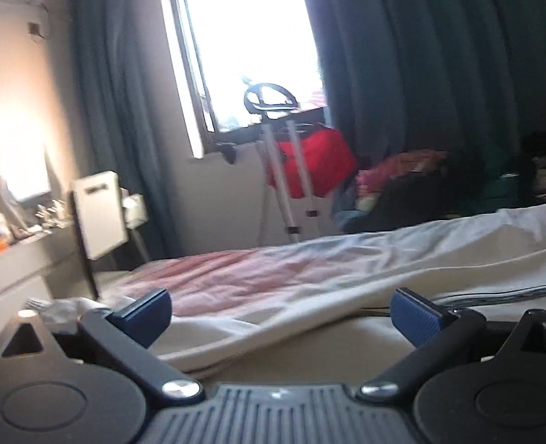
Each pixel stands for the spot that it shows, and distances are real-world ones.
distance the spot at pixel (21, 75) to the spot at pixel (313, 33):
174 cm
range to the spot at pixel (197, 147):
196 cm
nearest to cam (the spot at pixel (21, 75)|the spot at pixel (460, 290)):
the spot at pixel (460, 290)
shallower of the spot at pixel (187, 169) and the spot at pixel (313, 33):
the spot at pixel (313, 33)
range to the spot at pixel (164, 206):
200 cm
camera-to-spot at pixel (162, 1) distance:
175 cm
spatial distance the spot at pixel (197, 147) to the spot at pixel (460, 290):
180 cm
